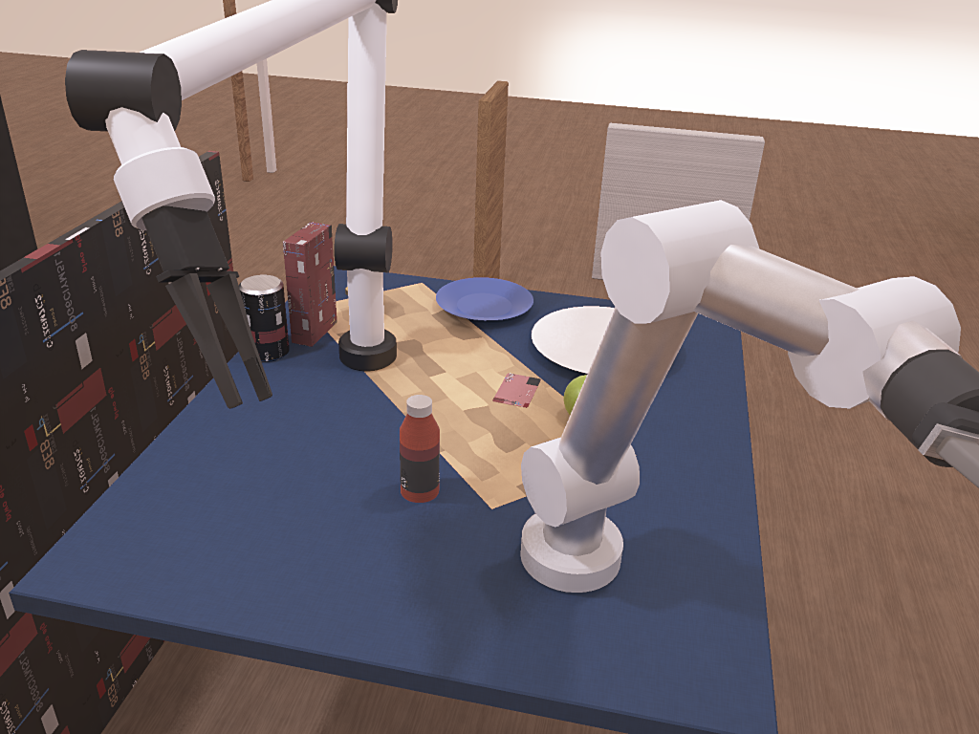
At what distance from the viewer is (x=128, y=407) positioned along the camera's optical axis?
1.435 m

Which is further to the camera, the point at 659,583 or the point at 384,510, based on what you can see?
the point at 384,510

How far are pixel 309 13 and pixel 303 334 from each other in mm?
530

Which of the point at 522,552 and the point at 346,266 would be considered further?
the point at 346,266

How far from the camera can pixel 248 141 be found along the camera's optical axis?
153.99 inches

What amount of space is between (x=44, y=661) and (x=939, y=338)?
50.83 inches

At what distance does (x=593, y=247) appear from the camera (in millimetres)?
3461

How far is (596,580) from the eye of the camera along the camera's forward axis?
938 millimetres

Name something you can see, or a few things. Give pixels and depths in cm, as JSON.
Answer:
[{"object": "plate", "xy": [484, 298], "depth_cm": 156.0}, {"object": "bottle", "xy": [419, 451], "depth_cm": 102.8}]

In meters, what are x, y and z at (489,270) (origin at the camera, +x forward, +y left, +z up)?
(2.850, -0.002, 0.316)

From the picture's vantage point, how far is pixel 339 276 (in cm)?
162.8

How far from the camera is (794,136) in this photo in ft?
16.516

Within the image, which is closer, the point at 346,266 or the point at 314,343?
the point at 346,266

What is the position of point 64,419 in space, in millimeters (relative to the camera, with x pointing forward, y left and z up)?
(1274, 625, -77)

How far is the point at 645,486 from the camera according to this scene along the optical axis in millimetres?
1111

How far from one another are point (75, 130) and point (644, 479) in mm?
4441

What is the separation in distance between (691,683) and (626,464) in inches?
8.75

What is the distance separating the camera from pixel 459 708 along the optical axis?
155.8cm
